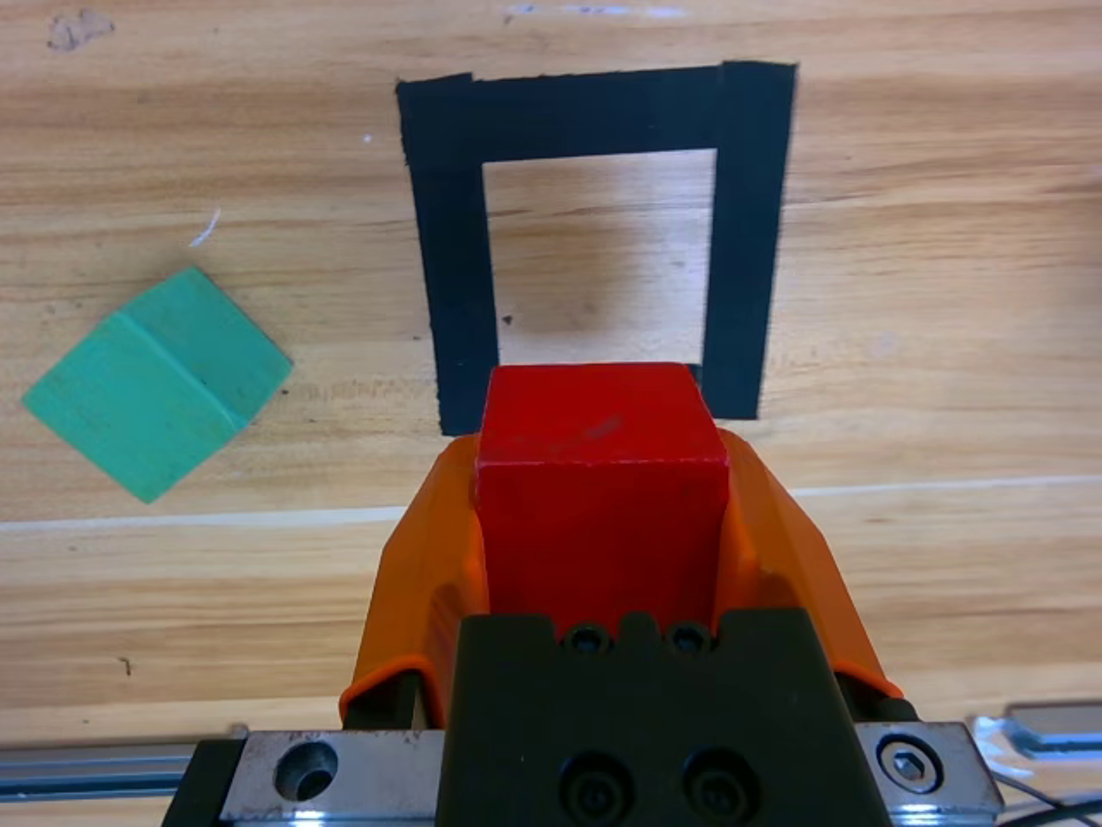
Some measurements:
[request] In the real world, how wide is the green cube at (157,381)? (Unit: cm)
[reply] Approximately 5.6 centimetres.
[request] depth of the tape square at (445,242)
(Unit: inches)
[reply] About 7.5 inches from the camera.
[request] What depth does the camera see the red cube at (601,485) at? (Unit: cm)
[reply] About 10.7 centimetres from the camera.
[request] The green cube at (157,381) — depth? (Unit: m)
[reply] 0.165 metres.
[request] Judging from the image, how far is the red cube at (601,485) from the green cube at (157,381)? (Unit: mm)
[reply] They're about 121 millimetres apart.
